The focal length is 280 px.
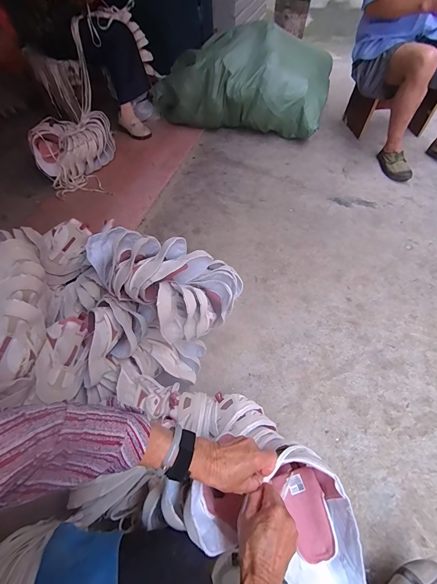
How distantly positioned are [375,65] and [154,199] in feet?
3.940

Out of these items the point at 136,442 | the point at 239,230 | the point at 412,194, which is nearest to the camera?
the point at 136,442

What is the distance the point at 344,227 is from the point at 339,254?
0.566 ft

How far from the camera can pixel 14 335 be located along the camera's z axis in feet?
1.932

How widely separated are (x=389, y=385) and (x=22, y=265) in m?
1.042

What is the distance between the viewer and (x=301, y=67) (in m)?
1.369

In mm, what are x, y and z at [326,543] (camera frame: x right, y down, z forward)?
(171, 397, 445)

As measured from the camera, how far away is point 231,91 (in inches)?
55.33

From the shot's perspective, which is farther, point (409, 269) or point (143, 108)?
point (143, 108)

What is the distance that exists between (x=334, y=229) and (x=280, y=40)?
980 millimetres

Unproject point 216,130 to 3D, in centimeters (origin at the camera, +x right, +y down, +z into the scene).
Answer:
(-1.2, -94.9, 166.0)

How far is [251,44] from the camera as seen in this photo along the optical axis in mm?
1394

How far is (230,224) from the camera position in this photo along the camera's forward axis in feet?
3.927

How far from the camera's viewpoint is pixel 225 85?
139.0 cm

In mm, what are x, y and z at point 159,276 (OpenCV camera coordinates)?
(-143, -37, 676)

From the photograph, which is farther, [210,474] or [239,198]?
[239,198]

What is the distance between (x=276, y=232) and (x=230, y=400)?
75.9 centimetres

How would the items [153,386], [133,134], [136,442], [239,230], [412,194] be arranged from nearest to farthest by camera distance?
[136,442], [153,386], [239,230], [412,194], [133,134]

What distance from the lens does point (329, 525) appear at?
45.3 centimetres

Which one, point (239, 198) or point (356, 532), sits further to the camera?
point (239, 198)

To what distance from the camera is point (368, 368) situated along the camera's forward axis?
863 mm

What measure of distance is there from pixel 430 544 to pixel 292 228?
3.366 ft

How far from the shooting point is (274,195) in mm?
1321
